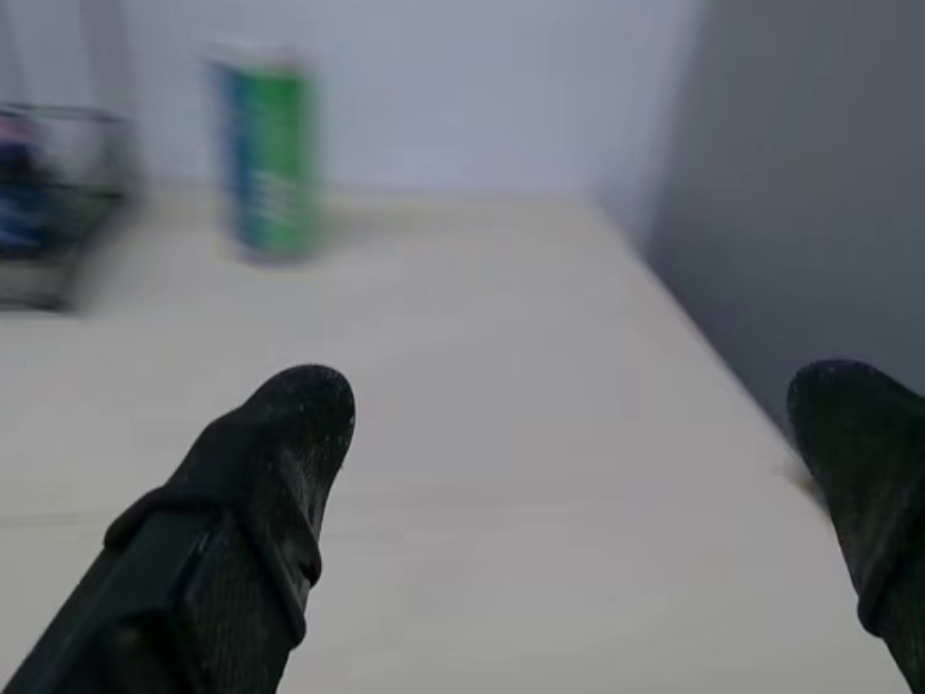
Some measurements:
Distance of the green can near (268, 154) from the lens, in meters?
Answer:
0.426 m
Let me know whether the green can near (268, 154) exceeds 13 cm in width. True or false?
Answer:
false
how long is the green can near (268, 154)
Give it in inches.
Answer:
5.2 in
